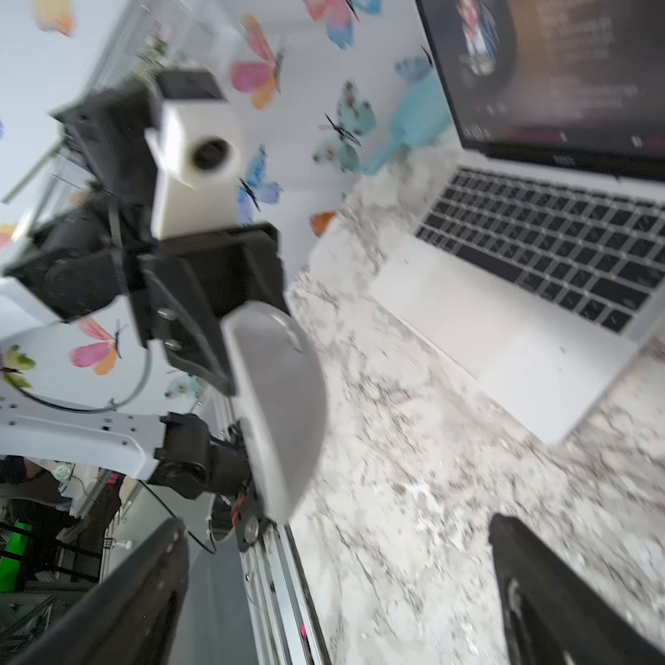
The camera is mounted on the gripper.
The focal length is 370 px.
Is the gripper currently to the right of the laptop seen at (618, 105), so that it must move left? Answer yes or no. no
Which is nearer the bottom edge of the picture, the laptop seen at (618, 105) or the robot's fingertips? the robot's fingertips
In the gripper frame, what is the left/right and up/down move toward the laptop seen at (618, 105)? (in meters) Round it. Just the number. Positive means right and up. 0.22, 0.10
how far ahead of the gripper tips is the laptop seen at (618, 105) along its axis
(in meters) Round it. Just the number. 0.27
